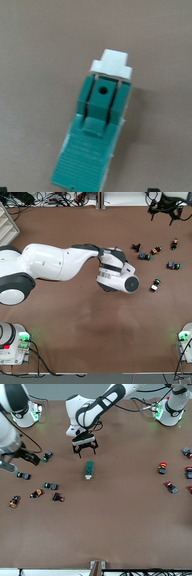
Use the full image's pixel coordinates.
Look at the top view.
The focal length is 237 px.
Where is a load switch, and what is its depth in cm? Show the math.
Pixel: (93, 140)
Edges: (73, 117), (119, 132)
Size in the image = √((119 − 73)² + (132 − 117)²) = 48 px
Real size ≈ 4.5 cm
Distance from the camera = focal length × real size ÷ size in the image = 237 × 4.5 ÷ 48 = 22.2 cm
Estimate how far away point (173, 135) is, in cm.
24.4
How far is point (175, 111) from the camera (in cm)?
25.4
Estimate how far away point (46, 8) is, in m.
0.325
